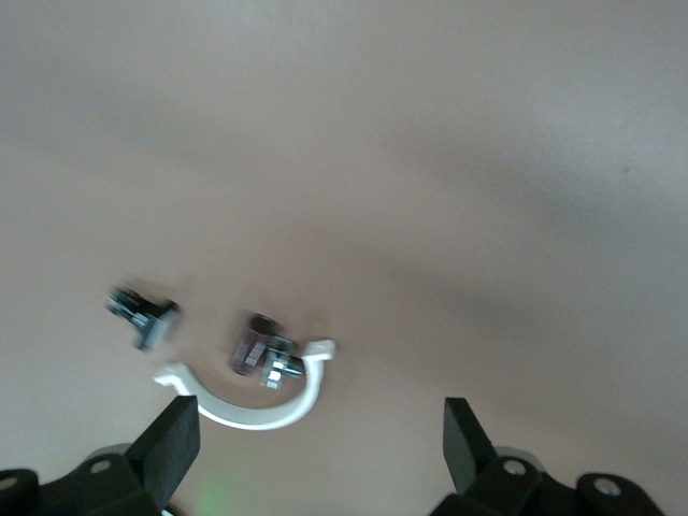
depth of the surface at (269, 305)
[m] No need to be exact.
roughly 0.42 m
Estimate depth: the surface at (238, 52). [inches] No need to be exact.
roughly 13 in
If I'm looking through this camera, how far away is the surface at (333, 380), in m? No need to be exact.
roughly 0.46 m
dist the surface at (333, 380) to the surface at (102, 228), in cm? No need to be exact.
roughly 28 cm
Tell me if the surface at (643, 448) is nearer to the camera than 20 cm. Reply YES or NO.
NO
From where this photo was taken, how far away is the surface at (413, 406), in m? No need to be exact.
roughly 0.46 m
